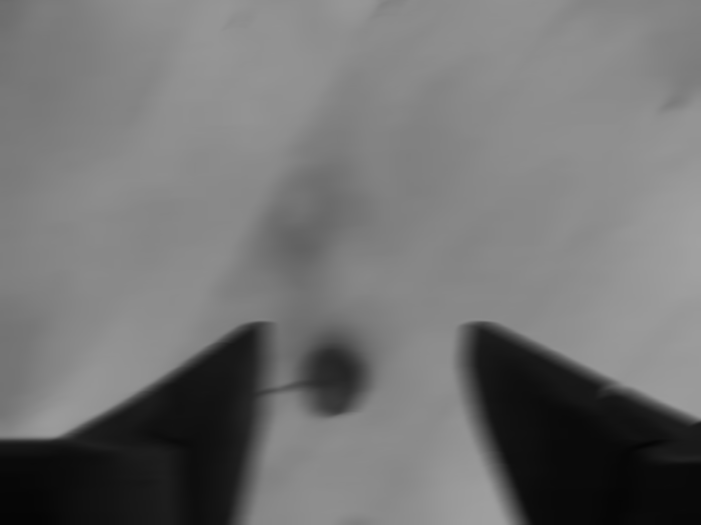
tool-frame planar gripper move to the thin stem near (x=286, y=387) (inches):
1 to the left; 3 down
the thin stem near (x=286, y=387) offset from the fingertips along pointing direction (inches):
3
